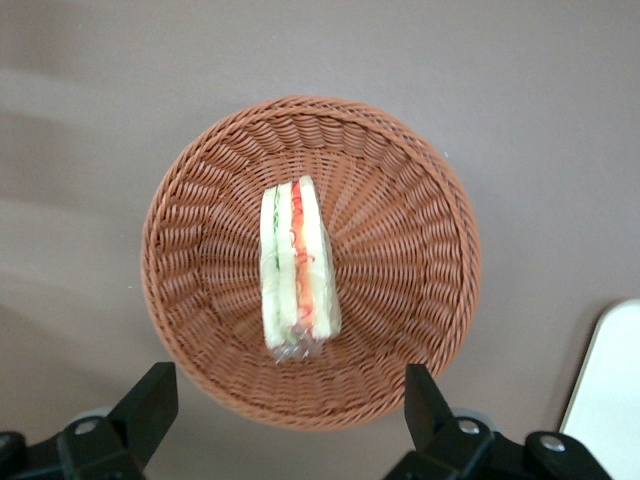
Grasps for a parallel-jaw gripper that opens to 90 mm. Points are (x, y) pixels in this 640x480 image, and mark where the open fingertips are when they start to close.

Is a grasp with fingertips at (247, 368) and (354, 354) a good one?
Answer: No

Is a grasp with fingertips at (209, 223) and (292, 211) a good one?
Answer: No

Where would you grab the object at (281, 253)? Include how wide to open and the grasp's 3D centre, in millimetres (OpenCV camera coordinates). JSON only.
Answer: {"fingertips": [[248, 267], [340, 252]], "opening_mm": 73, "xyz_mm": [-22, 12, 302]}

